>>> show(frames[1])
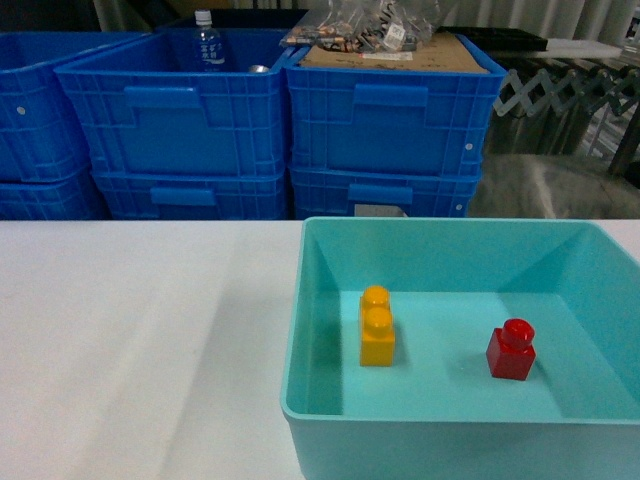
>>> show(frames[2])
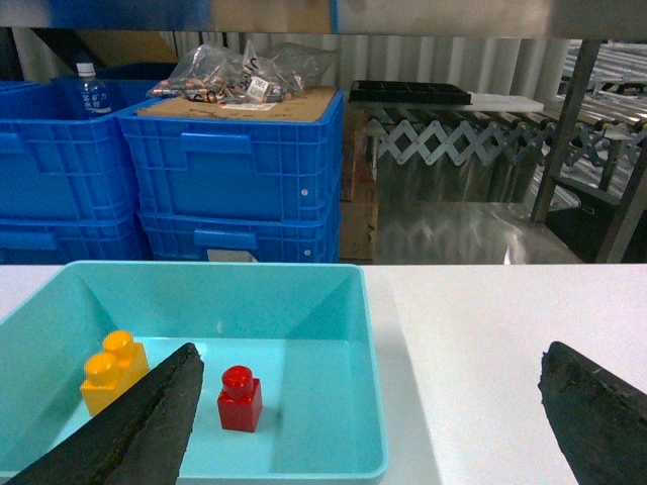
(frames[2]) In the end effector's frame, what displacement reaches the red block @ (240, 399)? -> 0.089 m to the left, 0.216 m down and 0.163 m forward
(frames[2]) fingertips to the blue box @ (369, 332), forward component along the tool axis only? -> 0.182 m
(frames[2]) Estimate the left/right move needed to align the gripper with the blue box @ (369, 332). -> 0.021 m to the right
